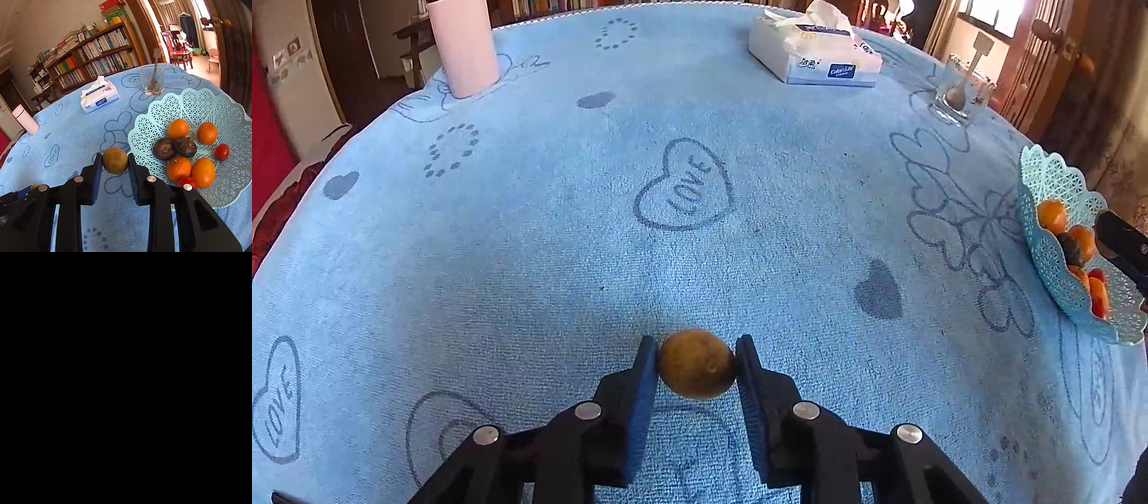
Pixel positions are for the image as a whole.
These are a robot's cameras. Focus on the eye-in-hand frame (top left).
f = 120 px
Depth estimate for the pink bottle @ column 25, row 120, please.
405 mm
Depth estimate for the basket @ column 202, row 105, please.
201 mm
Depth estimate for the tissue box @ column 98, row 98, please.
367 mm
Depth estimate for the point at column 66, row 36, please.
1060 mm
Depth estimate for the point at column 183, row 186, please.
70 mm
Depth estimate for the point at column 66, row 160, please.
267 mm
